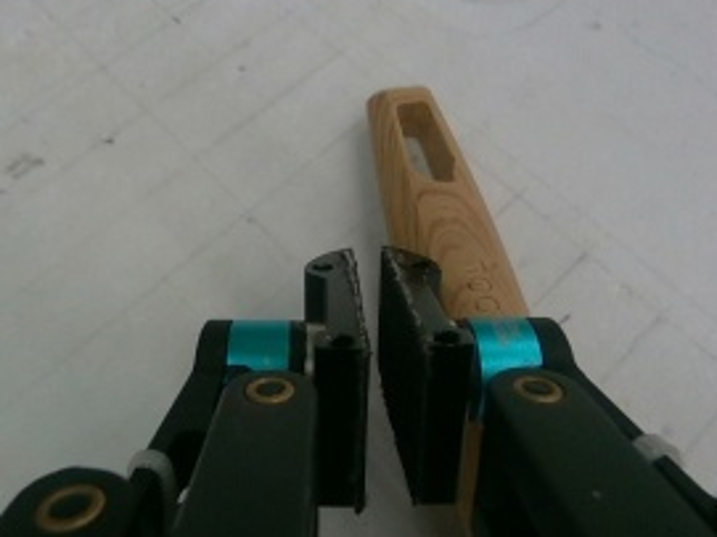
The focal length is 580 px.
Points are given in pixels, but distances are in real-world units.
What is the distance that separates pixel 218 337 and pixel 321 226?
0.06 metres

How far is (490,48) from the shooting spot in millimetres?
153

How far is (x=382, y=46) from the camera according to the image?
0.15m

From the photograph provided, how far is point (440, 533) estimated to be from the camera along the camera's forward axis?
0.352 ft

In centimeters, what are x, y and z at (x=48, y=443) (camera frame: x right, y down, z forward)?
(-6.1, 3.4, 10.7)

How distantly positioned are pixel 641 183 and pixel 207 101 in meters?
0.11

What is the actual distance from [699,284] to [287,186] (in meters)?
0.09

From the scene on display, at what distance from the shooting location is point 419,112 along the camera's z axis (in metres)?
0.13

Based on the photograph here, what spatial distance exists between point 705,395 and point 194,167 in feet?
0.39

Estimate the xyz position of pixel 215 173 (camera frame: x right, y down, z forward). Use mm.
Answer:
(-34, -23, 134)

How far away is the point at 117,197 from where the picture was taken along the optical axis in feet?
0.43

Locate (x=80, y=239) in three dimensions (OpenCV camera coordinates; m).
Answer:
(-0.063, -0.007, 0.125)

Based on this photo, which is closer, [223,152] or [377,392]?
[377,392]

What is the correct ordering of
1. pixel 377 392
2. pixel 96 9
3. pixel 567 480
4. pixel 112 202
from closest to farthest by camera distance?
pixel 567 480 < pixel 377 392 < pixel 112 202 < pixel 96 9

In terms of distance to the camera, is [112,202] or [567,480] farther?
[112,202]

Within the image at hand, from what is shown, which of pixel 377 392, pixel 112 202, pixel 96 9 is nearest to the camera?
pixel 377 392

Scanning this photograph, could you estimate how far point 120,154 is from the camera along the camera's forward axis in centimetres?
13.4

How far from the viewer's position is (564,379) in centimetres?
7.1

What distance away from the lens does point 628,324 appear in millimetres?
126

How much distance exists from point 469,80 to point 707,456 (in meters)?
0.10

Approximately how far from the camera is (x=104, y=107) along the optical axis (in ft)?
0.46

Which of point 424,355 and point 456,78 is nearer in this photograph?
point 424,355
